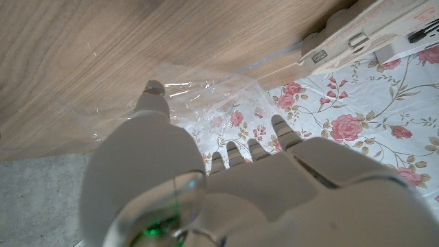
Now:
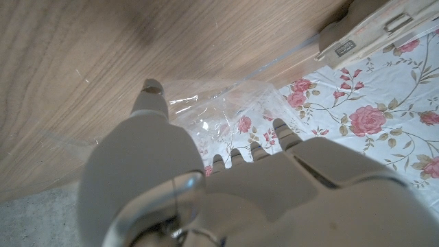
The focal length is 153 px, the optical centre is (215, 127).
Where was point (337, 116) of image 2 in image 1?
[320, 121]
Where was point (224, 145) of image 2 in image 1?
[216, 136]
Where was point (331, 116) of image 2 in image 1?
[315, 121]
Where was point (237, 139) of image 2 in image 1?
[228, 132]
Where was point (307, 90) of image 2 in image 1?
[297, 94]
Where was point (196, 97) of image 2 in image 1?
[190, 83]
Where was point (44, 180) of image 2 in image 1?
[44, 144]
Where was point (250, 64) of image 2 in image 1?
[239, 60]
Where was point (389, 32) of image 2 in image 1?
[352, 47]
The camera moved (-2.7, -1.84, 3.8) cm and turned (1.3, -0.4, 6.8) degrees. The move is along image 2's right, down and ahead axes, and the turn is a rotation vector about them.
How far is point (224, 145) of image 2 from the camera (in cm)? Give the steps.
Match in image 1: (216, 136)
Lens distortion: small
Without the rotation = (216, 136) rotated by (-1.3, 0.4, -6.8) degrees = (218, 139)
Disparity in x = 218 - 224 = -6 px, too small to triangulate
Depth ≈ 68.2 cm
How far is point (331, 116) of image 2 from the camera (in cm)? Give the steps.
Match in image 1: (315, 121)
Lens distortion: small
Without the rotation = (315, 121) rotated by (-1.3, 0.4, -6.8) degrees = (315, 113)
Disparity in x = 315 - 331 = -16 px
Pixels from centre = 315 - 215 = 100 px
Depth = (focal length * move right - pixels from centre * move ahead) / disparity = (153 * (-2.7) - 100 * 3.8) / (-16) = (-413.1 - 380) / (-16) = -793.1 / (-16) = 49.6 cm
